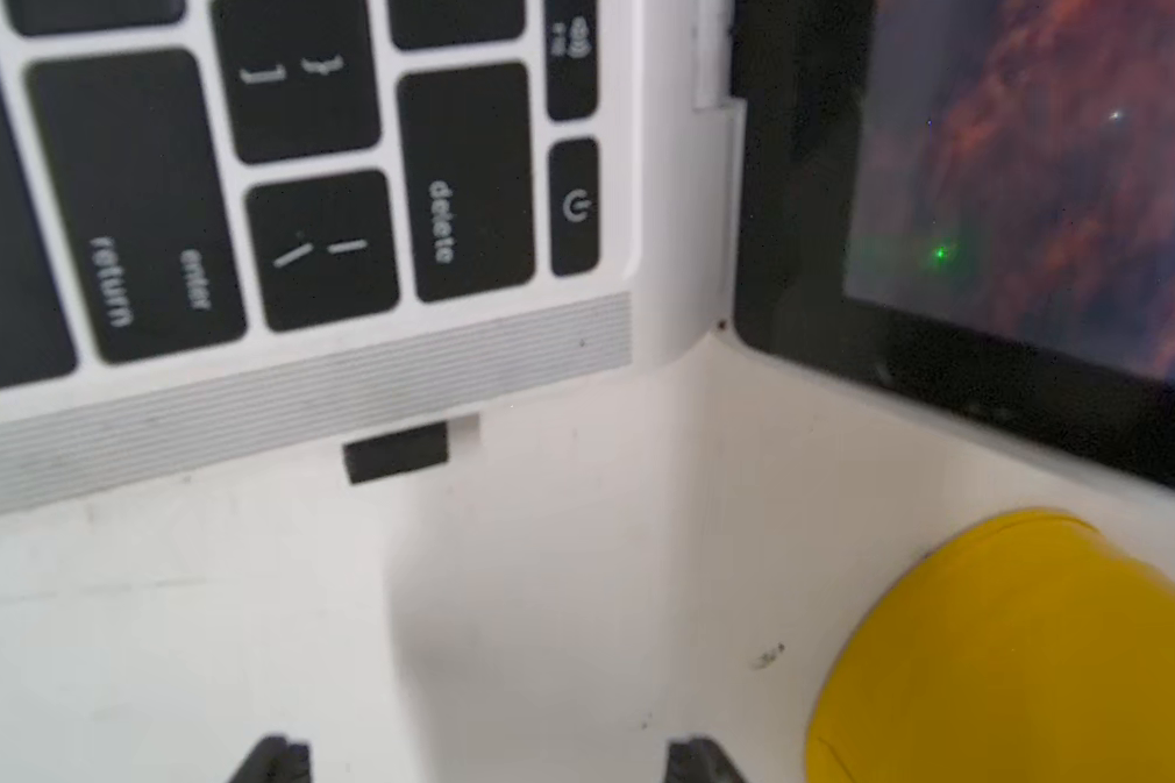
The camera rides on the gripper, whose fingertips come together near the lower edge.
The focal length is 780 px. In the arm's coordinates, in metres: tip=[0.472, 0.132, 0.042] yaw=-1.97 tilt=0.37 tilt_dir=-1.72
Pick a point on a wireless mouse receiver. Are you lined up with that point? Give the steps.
Wireless mouse receiver: at (394, 451)
Where the gripper would land: (405, 602)
Gap right in the image ~ -0.001 m
Gap up in the image ~ 0.028 m
Image right, in the arm's axes = (cos(yaw), sin(yaw)) = (cos(-1.97), sin(-1.97)) = (-0.389, -0.921)
Image up, in the arm's axes = (-sin(yaw), cos(yaw)) = (0.921, -0.389)
Move = gap right * image right + gap up * image up = -0.001 * (-0.389, -0.921) + 0.028 * (0.921, -0.389) = (0.026, -0.010) m
New position = tip + move = (0.472, 0.132) + (0.026, -0.010) = (0.498, 0.122) m
Length of the move = sqrt(0.026**2 + (-0.010)**2) = 0.028 m
Lined up (within 0.02 m)? 0.028 >= 0.02, so no
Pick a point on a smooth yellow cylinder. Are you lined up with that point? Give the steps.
Smooth yellow cylinder: at (1102, 767)
Where the gripper would land: (405, 602)
Gap right in the image ~ 0.111 m
Gap up in the image ~ -0.030 m
Image right, in the arm's axes = (cos(yaw), sin(yaw)) = (cos(-1.97), sin(-1.97)) = (-0.389, -0.921)
Image up, in the arm's axes = (-sin(yaw), cos(yaw)) = (0.921, -0.389)
Move = gap right * image right + gap up * image up = 0.111 * (-0.389, -0.921) + (-0.030) * (0.921, -0.389) = (-0.071, -0.091) m
New position = tip + move = (0.472, 0.132) + (-0.071, -0.091) = (0.401, 0.041) m
Length of the move = sqrt((-0.071)**2 + (-0.091)**2) = 0.115 m
Lined up (within 0.02 m)? 0.115 >= 0.02, so no
